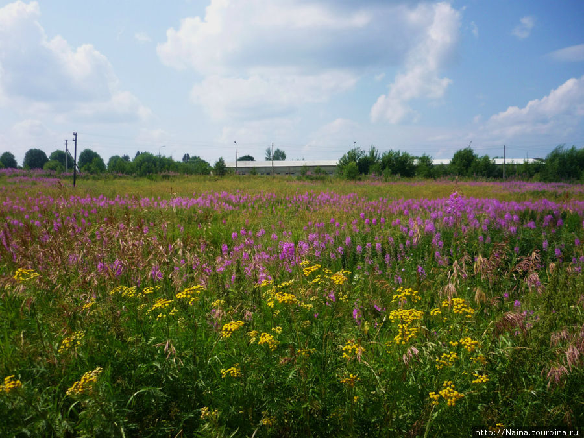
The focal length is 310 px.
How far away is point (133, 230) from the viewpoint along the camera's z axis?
4.09 m

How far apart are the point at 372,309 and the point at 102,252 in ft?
11.0

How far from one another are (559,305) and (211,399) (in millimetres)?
3197

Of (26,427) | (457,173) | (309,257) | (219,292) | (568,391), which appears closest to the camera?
(26,427)

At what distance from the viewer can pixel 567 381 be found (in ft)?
7.02

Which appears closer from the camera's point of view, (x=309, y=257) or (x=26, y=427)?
(x=26, y=427)

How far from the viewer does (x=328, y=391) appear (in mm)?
2076

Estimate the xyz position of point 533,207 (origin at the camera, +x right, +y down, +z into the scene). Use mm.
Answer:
(7370, -357, 9359)

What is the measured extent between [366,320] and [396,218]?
5465 mm

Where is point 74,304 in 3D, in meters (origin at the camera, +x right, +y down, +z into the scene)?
(-2.23, 0.87, 3.13)

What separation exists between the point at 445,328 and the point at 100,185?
2145 cm

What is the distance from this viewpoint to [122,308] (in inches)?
120

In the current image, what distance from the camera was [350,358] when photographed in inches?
80.2

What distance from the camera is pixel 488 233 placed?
6.31 meters

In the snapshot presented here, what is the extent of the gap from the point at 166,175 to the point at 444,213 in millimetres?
26919

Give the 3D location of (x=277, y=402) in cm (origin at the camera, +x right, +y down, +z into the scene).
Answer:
(-10, 120, 200)

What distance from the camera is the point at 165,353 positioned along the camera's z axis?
7.74 feet

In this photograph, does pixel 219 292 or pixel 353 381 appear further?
pixel 219 292

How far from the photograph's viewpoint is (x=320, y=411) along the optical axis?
2.03m

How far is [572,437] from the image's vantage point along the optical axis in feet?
6.34

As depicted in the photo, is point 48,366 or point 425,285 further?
point 425,285

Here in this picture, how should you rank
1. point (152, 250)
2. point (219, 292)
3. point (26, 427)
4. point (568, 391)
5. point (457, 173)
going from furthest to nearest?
point (457, 173)
point (152, 250)
point (219, 292)
point (568, 391)
point (26, 427)

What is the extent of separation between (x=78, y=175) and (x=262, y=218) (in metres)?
26.7
